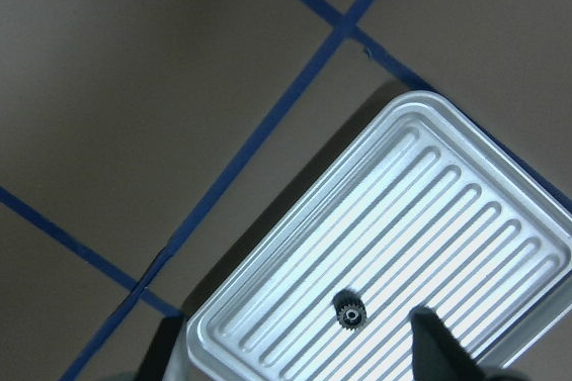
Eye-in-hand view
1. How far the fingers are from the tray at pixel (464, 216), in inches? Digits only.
8.3
